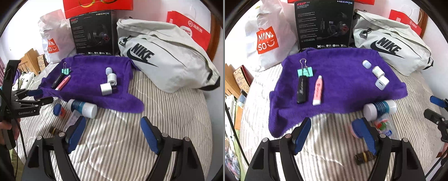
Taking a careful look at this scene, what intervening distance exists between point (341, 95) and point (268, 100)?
205mm

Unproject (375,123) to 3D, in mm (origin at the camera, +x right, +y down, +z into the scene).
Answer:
(86, 58, 164)

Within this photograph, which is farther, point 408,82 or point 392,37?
point 408,82

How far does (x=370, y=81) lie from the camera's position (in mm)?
230

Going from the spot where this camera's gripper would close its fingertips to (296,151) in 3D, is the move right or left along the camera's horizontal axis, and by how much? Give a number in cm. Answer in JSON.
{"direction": "left", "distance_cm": 3.6}

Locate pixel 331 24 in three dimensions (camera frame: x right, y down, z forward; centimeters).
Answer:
(-1.5, -26.7, 23.2)

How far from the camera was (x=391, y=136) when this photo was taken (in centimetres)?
12.2

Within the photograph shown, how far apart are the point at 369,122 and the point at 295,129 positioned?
0.151 m

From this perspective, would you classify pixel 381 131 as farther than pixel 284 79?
No

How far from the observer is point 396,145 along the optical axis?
2.36 inches

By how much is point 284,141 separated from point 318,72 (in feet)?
0.694

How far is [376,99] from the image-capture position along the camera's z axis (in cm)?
16.9

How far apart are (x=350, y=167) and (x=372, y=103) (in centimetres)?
13.8

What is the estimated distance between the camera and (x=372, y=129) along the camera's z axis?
0.082 metres

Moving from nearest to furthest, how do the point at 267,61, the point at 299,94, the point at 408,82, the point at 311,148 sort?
the point at 311,148
the point at 299,94
the point at 267,61
the point at 408,82

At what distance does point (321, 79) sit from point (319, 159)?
0.179 m

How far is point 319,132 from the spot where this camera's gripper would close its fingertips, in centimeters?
5.6

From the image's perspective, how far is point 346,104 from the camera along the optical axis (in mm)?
156

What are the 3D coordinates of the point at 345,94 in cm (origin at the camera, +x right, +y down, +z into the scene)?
(2.3, -0.5, 20.3)

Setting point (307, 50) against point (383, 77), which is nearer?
point (383, 77)

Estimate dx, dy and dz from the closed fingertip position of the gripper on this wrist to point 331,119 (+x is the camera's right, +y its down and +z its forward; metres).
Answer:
(-0.009, 0.013, 0.045)

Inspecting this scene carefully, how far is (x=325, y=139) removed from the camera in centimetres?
15.2

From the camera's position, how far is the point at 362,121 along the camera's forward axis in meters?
0.101

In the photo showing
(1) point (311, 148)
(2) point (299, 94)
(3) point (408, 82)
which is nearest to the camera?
(1) point (311, 148)

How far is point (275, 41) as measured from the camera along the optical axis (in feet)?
0.577

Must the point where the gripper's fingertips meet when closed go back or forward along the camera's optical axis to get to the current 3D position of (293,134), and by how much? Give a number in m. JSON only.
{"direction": "back", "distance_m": 0.055}

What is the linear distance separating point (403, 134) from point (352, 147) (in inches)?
5.50
